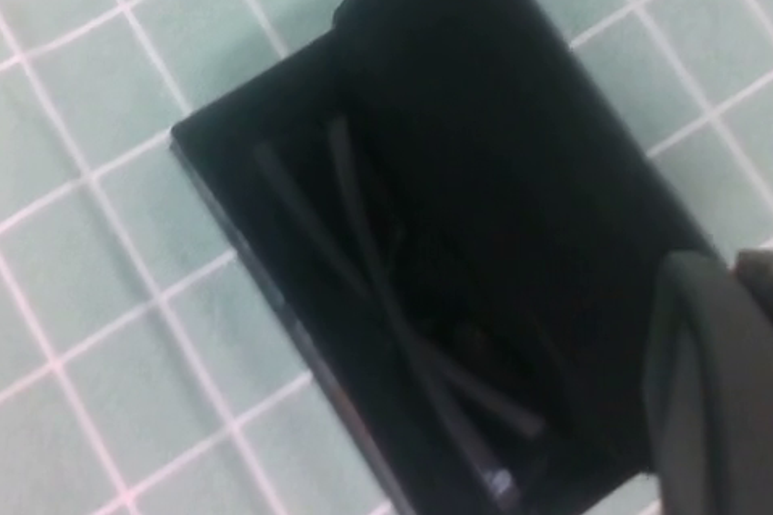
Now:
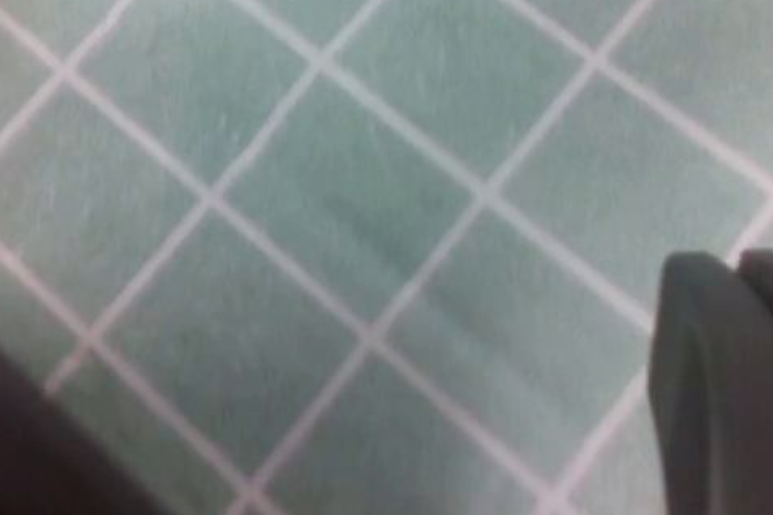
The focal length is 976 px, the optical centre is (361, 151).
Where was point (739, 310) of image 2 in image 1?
on the gripper
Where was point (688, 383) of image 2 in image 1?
on the gripper
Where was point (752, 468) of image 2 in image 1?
on the gripper
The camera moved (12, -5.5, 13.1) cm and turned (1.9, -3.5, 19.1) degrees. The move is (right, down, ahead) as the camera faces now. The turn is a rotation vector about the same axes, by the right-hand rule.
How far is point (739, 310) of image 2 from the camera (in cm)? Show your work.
In image 1: it moves with the camera, so can't triangulate
Depth ≈ 9.8 cm
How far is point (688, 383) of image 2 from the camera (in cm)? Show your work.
In image 1: it moves with the camera, so can't triangulate
Depth ≈ 10.5 cm
